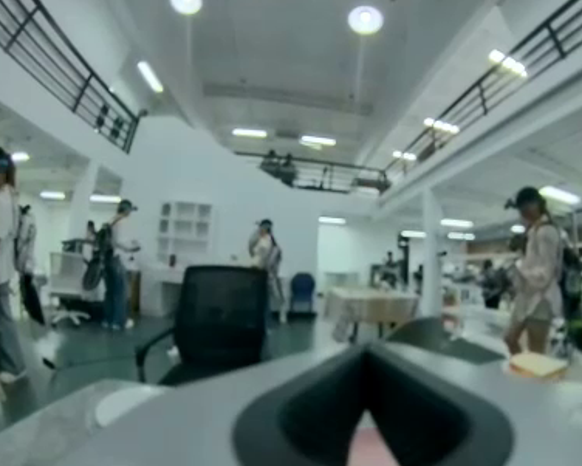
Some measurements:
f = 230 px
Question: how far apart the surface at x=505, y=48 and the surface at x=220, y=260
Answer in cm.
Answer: Roughly 673.9 centimeters.

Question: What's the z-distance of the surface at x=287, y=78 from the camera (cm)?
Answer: Roughly 558.2 centimeters.

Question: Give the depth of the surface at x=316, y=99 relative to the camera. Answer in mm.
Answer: Roughly 6286 millimeters.

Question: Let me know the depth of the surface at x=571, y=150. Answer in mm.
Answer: Roughly 1476 millimeters.

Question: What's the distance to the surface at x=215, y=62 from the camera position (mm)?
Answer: Roughly 5262 millimeters.

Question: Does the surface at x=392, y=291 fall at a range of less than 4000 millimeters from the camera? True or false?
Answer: True.

